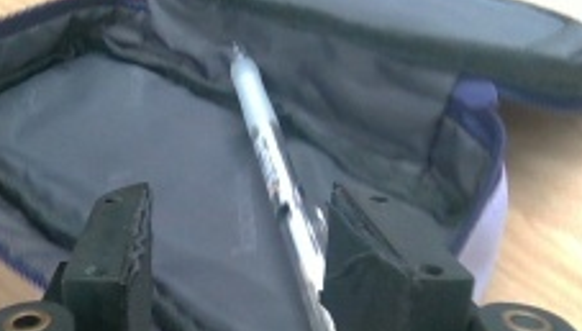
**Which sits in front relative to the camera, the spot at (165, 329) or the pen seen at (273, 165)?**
spot at (165, 329)

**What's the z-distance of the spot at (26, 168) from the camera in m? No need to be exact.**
0.21

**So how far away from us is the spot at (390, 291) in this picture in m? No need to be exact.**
0.08

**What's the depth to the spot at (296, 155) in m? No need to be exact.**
0.22

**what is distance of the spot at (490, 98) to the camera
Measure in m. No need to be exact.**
0.19

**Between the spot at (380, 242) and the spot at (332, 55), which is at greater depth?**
spot at (332, 55)

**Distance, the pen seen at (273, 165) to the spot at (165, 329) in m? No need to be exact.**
0.07

